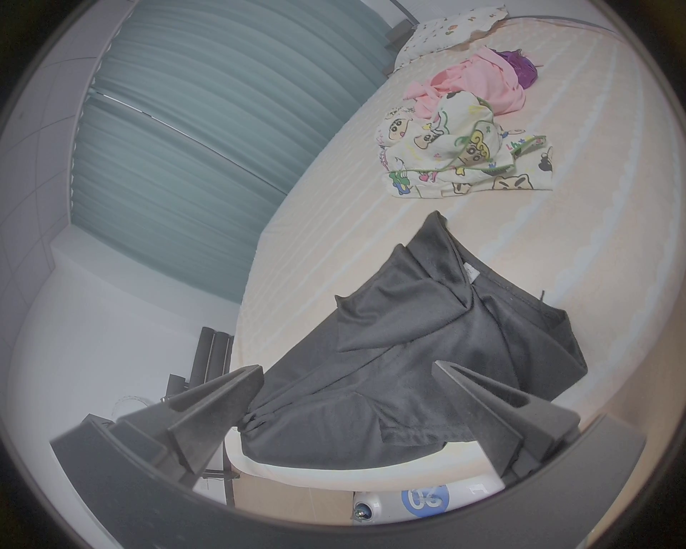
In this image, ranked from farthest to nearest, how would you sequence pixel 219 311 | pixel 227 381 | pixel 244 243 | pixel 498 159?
pixel 219 311 → pixel 244 243 → pixel 498 159 → pixel 227 381

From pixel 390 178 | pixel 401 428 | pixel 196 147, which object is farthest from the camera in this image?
pixel 196 147

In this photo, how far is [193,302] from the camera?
72.95 inches

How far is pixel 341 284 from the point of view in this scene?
0.328m

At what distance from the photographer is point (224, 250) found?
69.67 inches

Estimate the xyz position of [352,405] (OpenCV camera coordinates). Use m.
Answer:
(0.011, 0.155, 0.192)

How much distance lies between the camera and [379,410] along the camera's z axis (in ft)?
0.519

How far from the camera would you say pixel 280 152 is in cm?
130.2

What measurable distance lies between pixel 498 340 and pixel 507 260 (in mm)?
80

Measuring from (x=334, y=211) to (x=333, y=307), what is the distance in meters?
0.282

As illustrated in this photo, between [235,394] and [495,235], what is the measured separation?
246 millimetres

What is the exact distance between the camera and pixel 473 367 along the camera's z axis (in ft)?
0.391

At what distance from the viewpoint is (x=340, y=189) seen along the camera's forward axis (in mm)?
519

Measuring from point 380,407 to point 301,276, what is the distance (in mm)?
364

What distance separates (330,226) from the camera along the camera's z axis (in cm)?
46.2

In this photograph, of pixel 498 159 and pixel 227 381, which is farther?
pixel 498 159

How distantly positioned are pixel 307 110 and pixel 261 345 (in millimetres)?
1597

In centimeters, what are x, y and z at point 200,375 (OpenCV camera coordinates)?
(-146.2, 103.0, 146.3)

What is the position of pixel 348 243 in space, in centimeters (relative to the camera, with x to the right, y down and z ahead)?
(1.2, -6.3, 36.6)

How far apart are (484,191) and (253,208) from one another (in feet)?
5.850

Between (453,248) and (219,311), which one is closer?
(453,248)

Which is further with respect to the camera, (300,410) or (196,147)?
(196,147)

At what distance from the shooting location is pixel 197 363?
1.521 m
